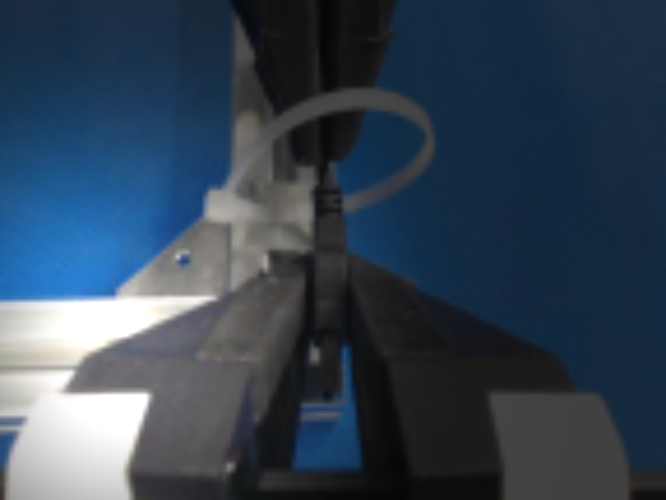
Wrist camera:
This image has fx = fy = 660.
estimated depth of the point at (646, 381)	7.6 in
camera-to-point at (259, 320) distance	3.8 in
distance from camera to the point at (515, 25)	9.8 in
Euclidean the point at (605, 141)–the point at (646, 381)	3.3 in
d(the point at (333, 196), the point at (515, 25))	5.2 in
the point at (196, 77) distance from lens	9.0 in
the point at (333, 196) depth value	6.3 in
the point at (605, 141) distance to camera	9.0 in
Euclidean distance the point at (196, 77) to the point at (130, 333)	4.1 in
